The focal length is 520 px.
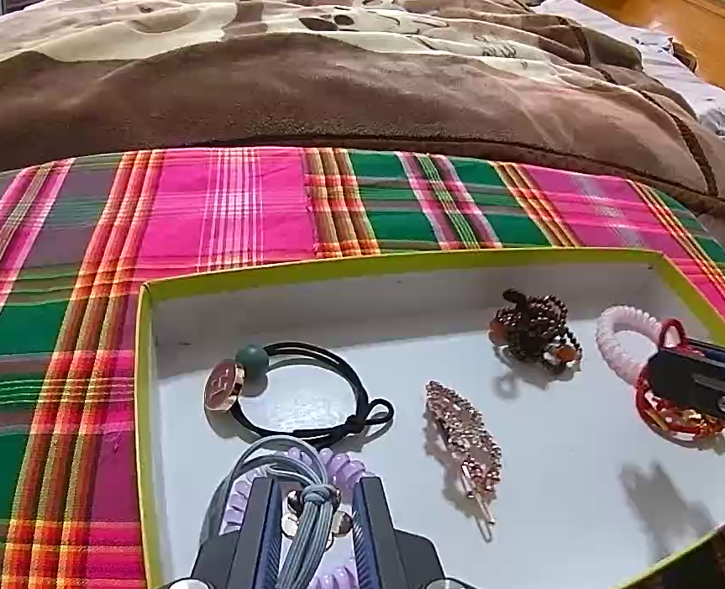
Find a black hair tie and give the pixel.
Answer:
(318, 386)

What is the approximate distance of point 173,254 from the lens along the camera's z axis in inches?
9.89

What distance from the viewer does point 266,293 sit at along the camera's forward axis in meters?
0.20

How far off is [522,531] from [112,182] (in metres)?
0.30

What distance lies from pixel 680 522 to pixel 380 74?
0.70 metres

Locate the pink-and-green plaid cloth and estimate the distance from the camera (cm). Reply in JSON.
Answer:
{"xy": [7, 377], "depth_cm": 17.6}

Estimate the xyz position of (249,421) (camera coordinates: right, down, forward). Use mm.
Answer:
(-40, 45, 175)

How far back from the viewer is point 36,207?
267mm

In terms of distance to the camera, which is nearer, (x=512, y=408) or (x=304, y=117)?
(x=512, y=408)

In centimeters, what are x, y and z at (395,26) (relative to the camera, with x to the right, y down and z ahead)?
(7.6, -55.7, 96.7)

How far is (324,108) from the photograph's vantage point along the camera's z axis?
63.4 cm

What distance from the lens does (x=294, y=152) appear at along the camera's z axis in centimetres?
34.9

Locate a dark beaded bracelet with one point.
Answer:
(533,331)

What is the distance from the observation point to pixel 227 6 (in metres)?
0.88

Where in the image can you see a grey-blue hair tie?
[313,528]

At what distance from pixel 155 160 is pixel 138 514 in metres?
0.25

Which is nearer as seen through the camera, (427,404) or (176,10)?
(427,404)

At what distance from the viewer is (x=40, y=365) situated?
18.5cm

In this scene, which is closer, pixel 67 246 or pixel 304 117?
pixel 67 246

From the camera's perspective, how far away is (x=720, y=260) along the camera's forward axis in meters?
0.35

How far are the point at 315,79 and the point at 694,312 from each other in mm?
569

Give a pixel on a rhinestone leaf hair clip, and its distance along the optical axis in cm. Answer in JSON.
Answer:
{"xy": [465, 436], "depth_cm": 18.5}

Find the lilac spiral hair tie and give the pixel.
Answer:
[339,579]
